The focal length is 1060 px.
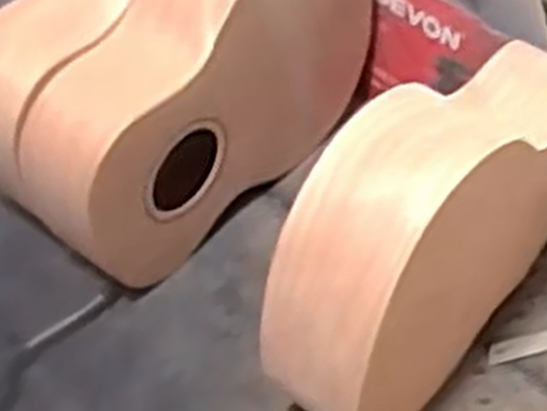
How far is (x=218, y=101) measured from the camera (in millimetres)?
741

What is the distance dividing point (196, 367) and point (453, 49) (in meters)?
0.316

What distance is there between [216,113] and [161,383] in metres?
0.202

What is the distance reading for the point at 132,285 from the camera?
0.796 m

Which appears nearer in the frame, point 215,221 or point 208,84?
point 208,84

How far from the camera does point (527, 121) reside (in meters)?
0.645

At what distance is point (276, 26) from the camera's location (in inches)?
28.60

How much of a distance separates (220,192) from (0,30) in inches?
7.59

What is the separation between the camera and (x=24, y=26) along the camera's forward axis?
75.1 centimetres

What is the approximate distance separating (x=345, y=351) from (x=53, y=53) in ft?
0.981

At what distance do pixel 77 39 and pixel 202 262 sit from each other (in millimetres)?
203

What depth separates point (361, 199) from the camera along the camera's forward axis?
586mm

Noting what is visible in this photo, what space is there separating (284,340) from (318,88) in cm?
24.6

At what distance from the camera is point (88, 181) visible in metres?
0.708

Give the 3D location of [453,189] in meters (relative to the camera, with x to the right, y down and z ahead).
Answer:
(0.098, -0.009, 0.574)

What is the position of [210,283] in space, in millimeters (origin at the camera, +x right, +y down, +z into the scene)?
(-49, 61, 832)

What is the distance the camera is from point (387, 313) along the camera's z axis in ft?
1.984

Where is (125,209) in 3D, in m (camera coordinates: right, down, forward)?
(-0.102, 0.003, 0.748)

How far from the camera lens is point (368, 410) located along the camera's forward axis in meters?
0.650
